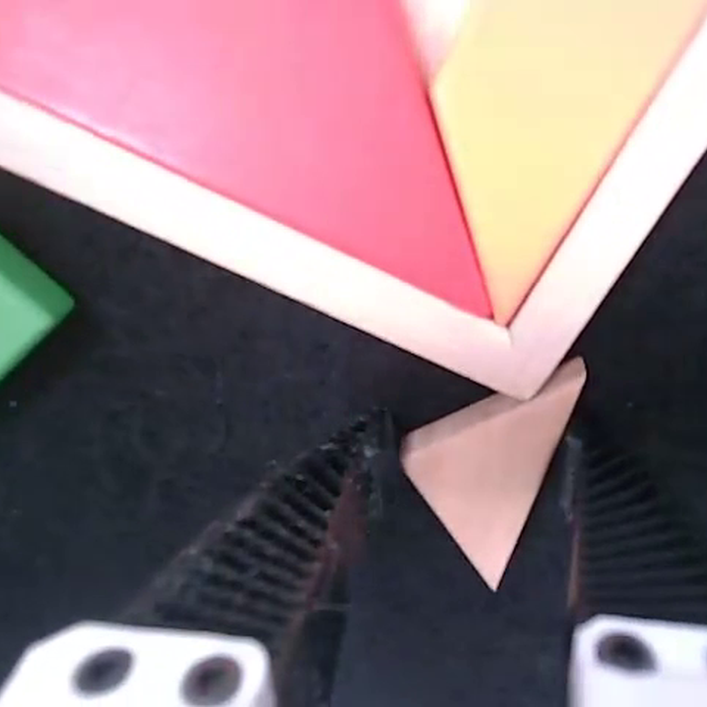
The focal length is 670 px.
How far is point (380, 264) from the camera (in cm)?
9.5
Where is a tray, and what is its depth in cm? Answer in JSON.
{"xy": [268, 249], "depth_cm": 9.6}
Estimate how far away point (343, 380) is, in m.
0.112
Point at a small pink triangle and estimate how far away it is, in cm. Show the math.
Location: (491, 479)
Edges: (427, 426), (543, 476)
Size in the image = √((543 - 427)² + (476 - 426)²) = 126 px
Physical size ≈ 2.2 cm
Depth = focal length × physical size / size in the image = 670 × 2.2 / 126 = 11.7 cm
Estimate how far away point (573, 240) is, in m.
0.093
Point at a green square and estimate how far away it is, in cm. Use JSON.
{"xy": [5, 318], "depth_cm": 10.2}
